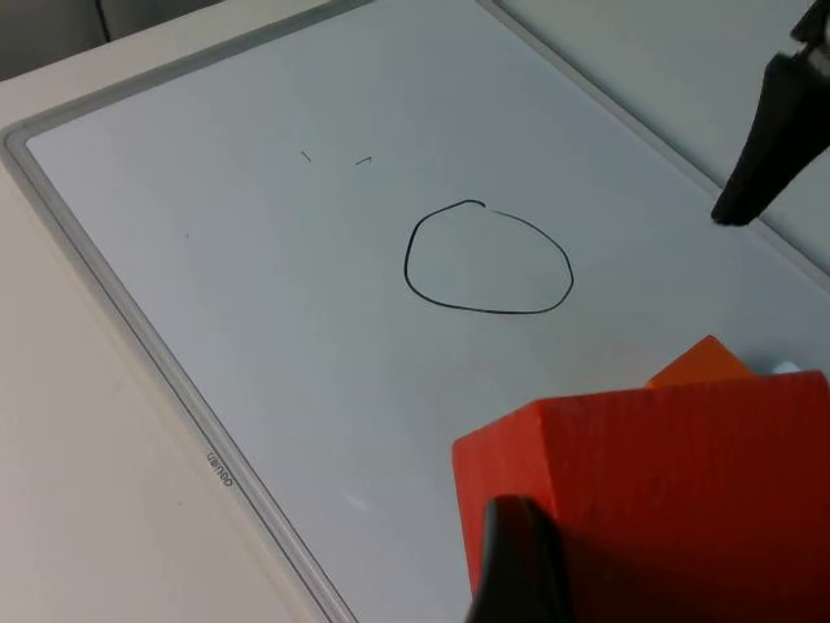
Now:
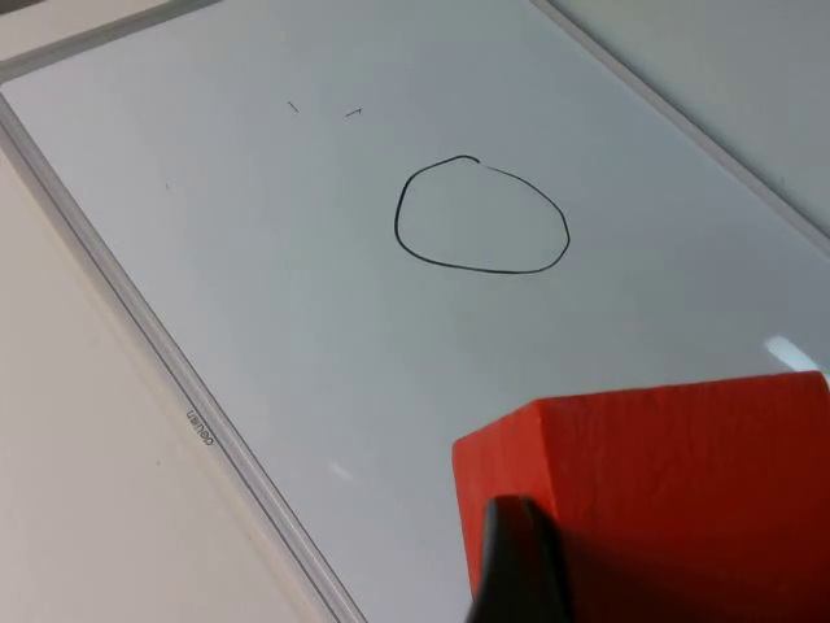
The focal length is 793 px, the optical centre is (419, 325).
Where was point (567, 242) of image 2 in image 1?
[571, 283]
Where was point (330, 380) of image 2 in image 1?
[341, 420]
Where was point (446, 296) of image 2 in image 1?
[454, 337]
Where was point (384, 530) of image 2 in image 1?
[394, 567]
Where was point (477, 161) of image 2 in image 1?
[483, 205]
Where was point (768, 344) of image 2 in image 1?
hidden
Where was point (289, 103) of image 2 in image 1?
[302, 152]
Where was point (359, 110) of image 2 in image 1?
[369, 158]
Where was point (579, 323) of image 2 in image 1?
[583, 362]
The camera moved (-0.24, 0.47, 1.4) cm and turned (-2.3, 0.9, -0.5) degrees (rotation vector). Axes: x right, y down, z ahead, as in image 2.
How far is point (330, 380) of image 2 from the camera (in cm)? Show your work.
Same point in image 1: (341, 420)
Lens distortion: small
Without the rotation = (341, 420) rotated by (2.3, -0.9, 0.5) degrees = (328, 387)
Disparity in y = 387 − 380 = 7 px, too small to triangulate
Depth by eye ≈ 42.1 cm
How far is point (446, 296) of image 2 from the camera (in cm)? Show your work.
Same point in image 1: (454, 337)
Lens distortion: small
Without the rotation = (454, 337) rotated by (2.3, -0.9, 0.5) degrees = (442, 305)
Disparity in y = 305 − 296 = 9 px, too small to triangulate
Depth by eye ≈ 45.7 cm
